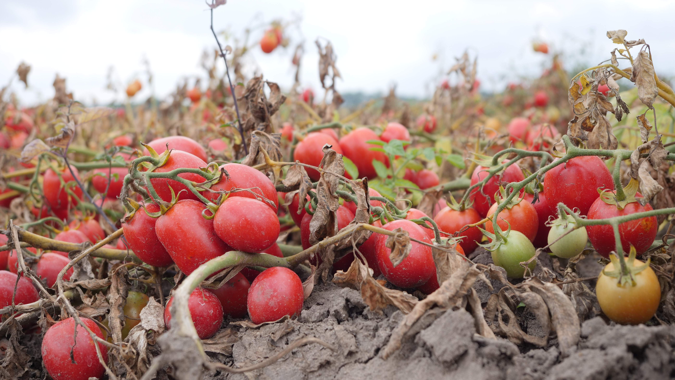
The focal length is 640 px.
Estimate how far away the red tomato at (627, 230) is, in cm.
48.3
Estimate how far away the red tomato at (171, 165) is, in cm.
51.2
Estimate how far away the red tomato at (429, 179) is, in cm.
79.4
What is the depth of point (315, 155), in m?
0.705
